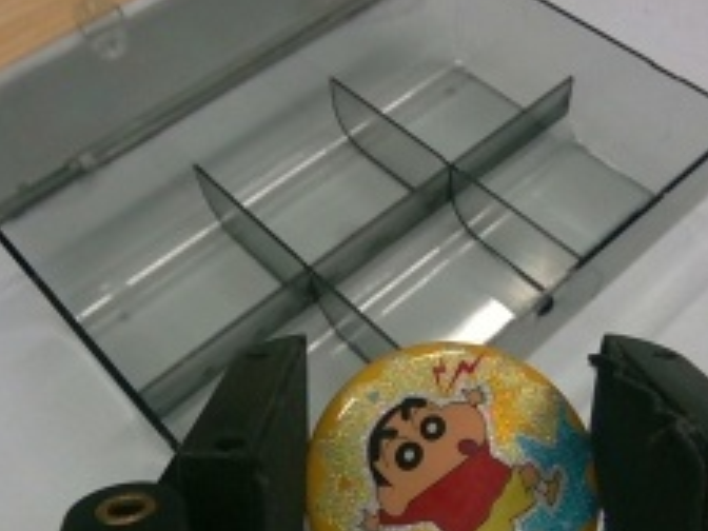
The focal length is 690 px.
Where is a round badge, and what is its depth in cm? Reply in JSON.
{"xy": [450, 504], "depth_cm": 8.7}
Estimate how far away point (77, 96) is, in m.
0.28
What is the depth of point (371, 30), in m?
0.24
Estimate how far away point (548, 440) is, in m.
0.09
